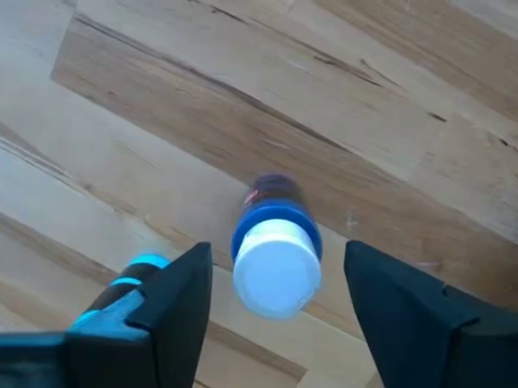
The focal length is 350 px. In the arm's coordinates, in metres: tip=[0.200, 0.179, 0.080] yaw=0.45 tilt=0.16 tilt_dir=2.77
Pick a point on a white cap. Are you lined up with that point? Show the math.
White cap: pixel (276, 259)
Where the gripper would land: (286, 253)
Offset right in the image ≈ -0.003 m
Offset up in the image ≈ 0.001 m
Image right, in the arm's axes = (cos(yaw), sin(yaw)) = (cos(0.45), sin(0.45)) = (0.900, 0.435)
Image up, in the arm's axes = (-sin(yaw), cos(yaw)) = (-0.435, 0.900)
Move = offset right * image right + offset up * image up = -0.003 * (0.900, 0.435) + 0.001 * (-0.435, 0.900) = (-0.003, 0.000) m
Target = tip + move = (0.200, 0.179) + (-0.003, 0.000) = (0.197, 0.179) m
Distance to move = sqrt((-0.003)^2 + 0.000^2) = 0.003 m
Lined up (within 0.02 m)? 0.003 < 0.02, so yes
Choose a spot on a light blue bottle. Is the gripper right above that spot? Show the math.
Light blue bottle: pixel (139, 271)
Where the gripper would land: (286, 253)
Offset right in the image ≈ -0.079 m
Offset up in the image ≈ -0.042 m
Image right, in the arm's axes = (cos(yaw), sin(yaw)) = (cos(0.45), sin(0.45)) = (0.900, 0.435)
Image up, in the arm's axes = (-sin(yaw), cos(yaw)) = (-0.435, 0.900)
Move = offset right * image right + offset up * image up = -0.079 * (0.900, 0.435) + (-0.042) * (-0.435, 0.900) = (-0.053, -0.072) m
Target = tip + move = (0.200, 0.179) + (-0.053, -0.072) = (0.147, 0.107) m
Distance to move = sqrt((-0.053)^2 + (-0.072)^2) = 0.089 m
Lined up (within 0.02 m)? 0.089 >= 0.02, so no
